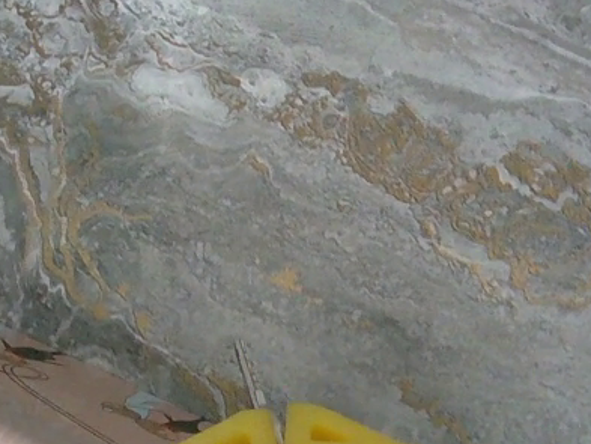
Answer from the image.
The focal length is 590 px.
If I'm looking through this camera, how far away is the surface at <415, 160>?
That's 0.184 metres.

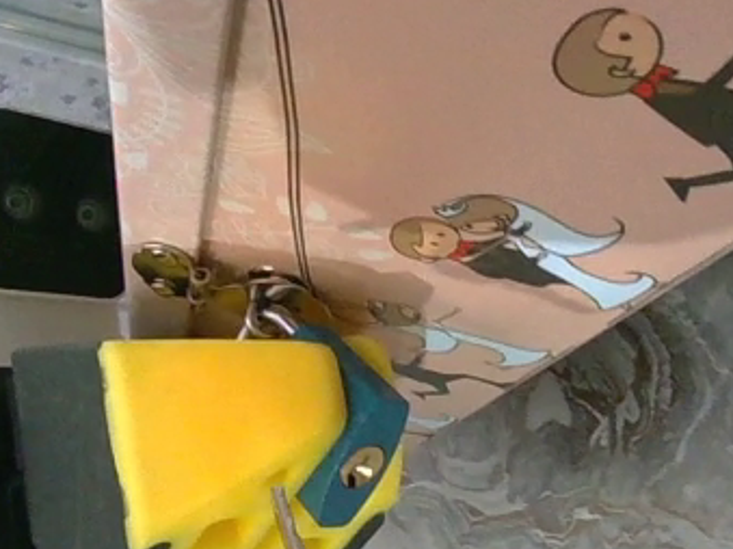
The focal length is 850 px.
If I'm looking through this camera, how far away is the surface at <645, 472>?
That's 0.213 metres.

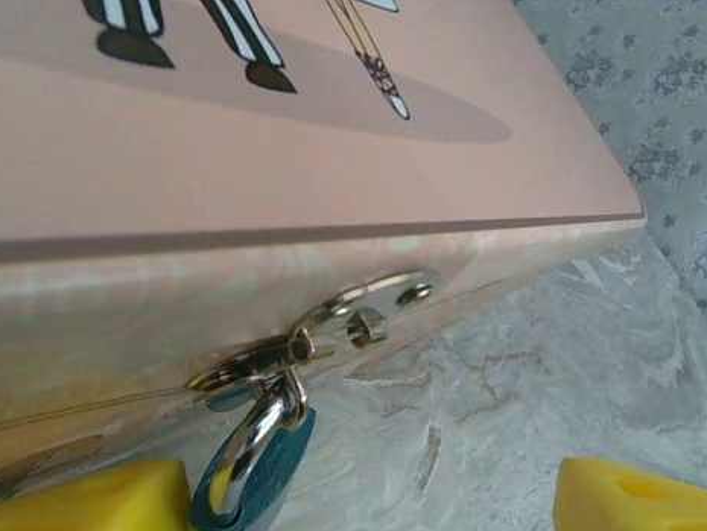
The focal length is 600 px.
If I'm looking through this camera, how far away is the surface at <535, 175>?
That's 0.106 metres.

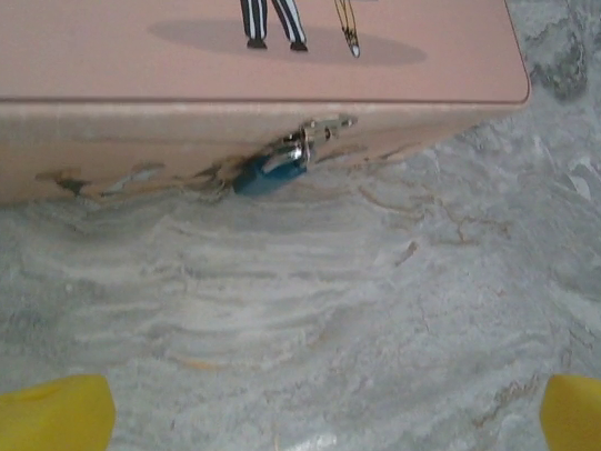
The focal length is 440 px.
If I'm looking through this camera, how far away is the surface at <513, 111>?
That's 0.200 metres.

